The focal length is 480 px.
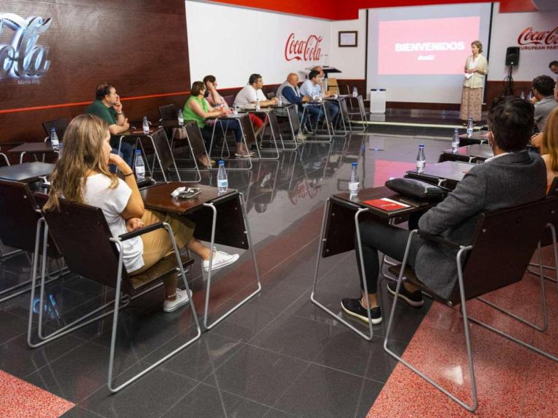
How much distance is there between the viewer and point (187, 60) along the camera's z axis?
795 cm

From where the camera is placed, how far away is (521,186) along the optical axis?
6.81 ft

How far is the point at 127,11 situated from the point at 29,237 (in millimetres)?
5076

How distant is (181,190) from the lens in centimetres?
294

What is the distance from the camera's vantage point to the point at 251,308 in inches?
121

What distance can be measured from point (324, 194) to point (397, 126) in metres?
5.58

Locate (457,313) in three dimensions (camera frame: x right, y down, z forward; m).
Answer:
(1.10, 0.65, 2.91)

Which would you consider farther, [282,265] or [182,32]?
[182,32]

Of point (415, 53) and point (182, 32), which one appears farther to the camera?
point (415, 53)

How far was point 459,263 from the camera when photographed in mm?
2007

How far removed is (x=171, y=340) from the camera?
2.73 metres

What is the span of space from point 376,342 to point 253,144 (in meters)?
5.85

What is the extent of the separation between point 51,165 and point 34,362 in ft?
5.48

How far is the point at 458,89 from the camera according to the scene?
1127cm

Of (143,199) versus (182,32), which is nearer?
(143,199)

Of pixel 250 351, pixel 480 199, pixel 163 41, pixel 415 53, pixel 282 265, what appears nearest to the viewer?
pixel 480 199

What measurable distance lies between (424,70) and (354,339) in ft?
33.7

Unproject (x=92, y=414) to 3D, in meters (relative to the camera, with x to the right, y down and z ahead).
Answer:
(-0.84, 0.93, 2.18)

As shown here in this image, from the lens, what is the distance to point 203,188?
308 centimetres

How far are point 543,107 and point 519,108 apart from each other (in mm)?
2242

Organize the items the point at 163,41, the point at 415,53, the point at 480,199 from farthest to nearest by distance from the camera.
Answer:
the point at 415,53, the point at 163,41, the point at 480,199

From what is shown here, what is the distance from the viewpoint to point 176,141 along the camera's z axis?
25.0ft

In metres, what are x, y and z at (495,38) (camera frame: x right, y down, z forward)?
(4.97, -3.93, 10.83)
